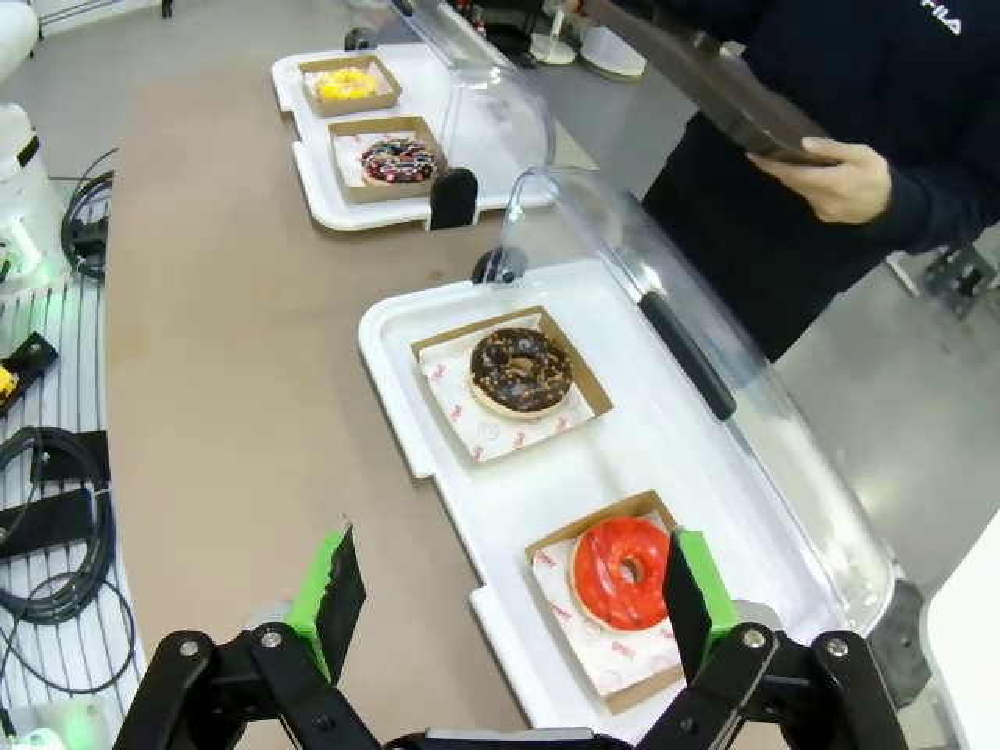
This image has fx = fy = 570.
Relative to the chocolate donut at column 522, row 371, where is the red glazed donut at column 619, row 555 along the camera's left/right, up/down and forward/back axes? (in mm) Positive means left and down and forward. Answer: -72, +145, -93
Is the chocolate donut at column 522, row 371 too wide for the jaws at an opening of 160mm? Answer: No
